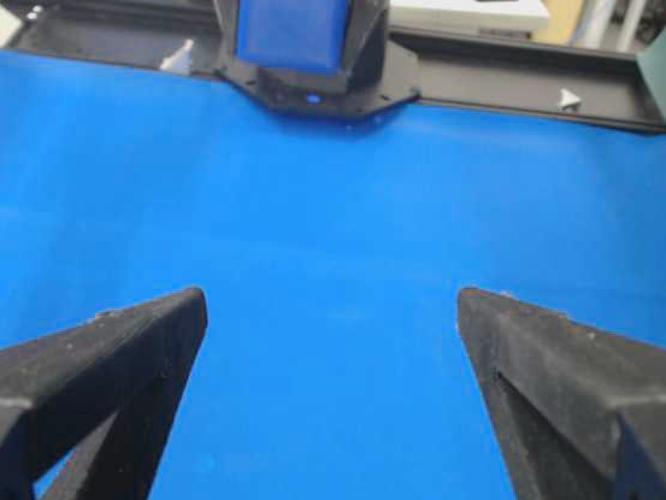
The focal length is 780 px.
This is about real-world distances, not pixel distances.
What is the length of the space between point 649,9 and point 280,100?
6.476 feet

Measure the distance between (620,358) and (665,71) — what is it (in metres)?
0.804

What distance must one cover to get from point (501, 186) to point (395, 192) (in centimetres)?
9.4

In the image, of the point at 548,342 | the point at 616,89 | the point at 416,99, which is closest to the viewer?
the point at 548,342

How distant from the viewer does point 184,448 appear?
1.431 feet

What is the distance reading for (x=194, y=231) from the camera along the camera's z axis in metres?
0.581

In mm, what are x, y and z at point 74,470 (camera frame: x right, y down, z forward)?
(-40, 34, 121)

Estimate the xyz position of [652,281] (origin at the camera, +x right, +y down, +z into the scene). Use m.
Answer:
(0.245, 0.024, 0.597)

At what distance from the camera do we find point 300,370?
493mm

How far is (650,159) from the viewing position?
2.377 feet

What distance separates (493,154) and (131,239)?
1.074ft

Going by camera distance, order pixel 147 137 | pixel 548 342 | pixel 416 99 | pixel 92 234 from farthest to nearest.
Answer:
pixel 416 99 → pixel 147 137 → pixel 92 234 → pixel 548 342

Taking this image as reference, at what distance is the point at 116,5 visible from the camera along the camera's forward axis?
836mm

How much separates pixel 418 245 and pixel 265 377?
17.9 centimetres

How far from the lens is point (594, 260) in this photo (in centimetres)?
60.8

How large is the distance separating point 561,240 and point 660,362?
1.771 feet

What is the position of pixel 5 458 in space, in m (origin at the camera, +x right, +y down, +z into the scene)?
(-0.033, 0.021, 0.079)

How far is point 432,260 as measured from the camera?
1.931 feet

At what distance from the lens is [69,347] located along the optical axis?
4.33 inches

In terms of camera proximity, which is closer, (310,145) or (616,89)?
(310,145)

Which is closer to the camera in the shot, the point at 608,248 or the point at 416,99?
the point at 608,248

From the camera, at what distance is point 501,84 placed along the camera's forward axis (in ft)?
2.646

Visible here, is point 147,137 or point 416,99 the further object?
point 416,99
